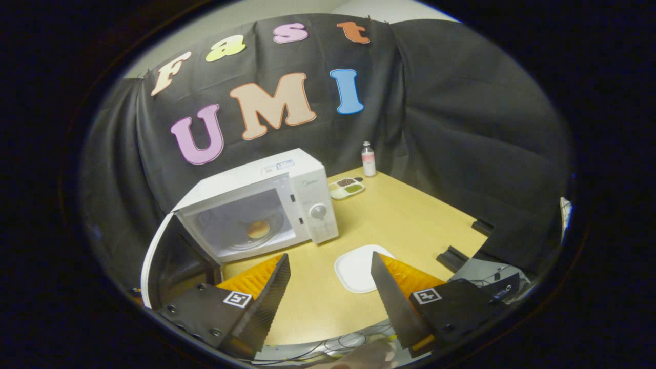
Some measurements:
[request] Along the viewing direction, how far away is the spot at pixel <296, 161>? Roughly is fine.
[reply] Along the camera's viewing axis, the spot at pixel <296, 161> is 0.43m out.
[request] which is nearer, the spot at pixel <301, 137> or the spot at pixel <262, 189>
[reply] From the camera's viewpoint, the closer of the spot at pixel <301, 137> and the spot at pixel <262, 189> is the spot at pixel <262, 189>.
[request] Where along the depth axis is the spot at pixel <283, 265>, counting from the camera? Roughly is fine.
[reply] The depth of the spot at pixel <283, 265> is 0.12m.
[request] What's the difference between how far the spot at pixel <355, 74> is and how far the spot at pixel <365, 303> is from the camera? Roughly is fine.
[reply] Measured from the camera, the spot at pixel <355, 74> sits behind the spot at pixel <365, 303> by 0.38m.
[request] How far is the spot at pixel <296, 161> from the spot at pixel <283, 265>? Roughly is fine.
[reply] The spot at pixel <296, 161> and the spot at pixel <283, 265> are 0.34m apart.
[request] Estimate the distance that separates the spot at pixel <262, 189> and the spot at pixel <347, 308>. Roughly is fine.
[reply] The vector from the spot at pixel <262, 189> to the spot at pixel <347, 308> has a length of 0.36m.
